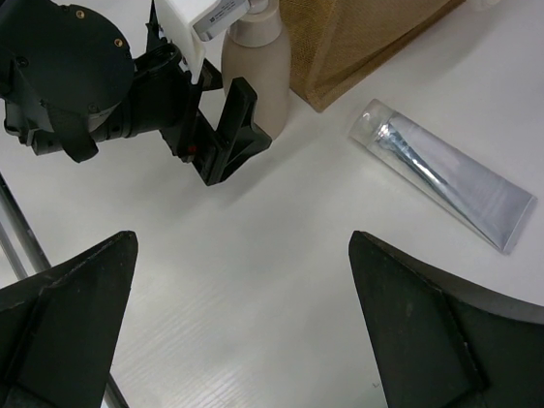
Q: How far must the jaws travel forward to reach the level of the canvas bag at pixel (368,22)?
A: 29.7 cm.
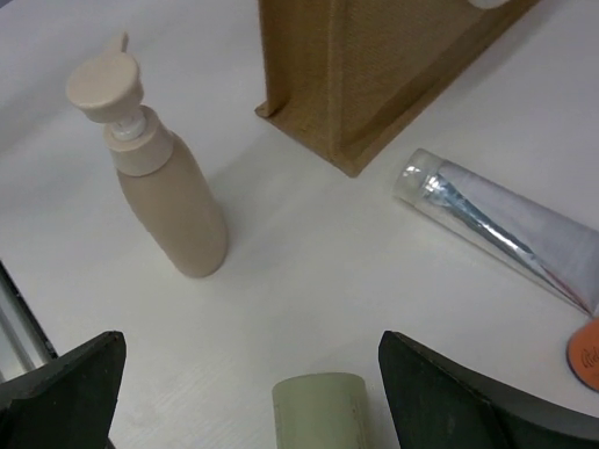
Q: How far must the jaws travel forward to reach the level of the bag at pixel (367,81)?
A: 30.8 cm.
